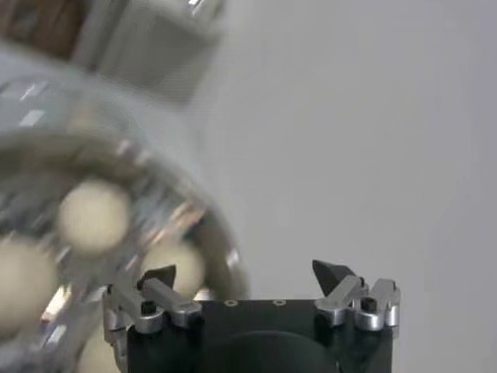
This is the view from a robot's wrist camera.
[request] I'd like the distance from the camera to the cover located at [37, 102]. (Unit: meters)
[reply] Depth: 0.630 meters.
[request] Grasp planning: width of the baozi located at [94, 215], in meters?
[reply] Around 0.073 meters, I'd say.
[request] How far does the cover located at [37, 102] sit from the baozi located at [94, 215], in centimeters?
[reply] Estimated: 41.1 centimeters.
